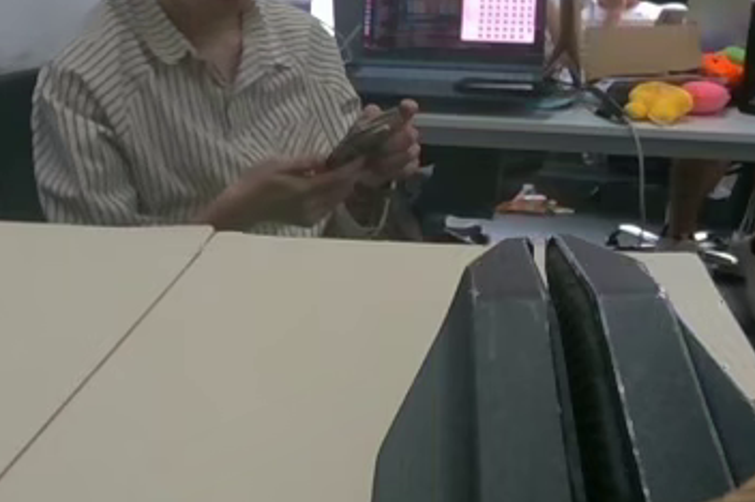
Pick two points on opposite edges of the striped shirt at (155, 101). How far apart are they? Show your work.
True span ≈ 42.0 cm
Opposite edges: (35, 101), (357, 101)
Apparent span = 357 - 35 = 322 px
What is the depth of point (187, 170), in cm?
102.1
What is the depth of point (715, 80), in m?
1.39
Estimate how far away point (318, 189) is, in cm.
91.4
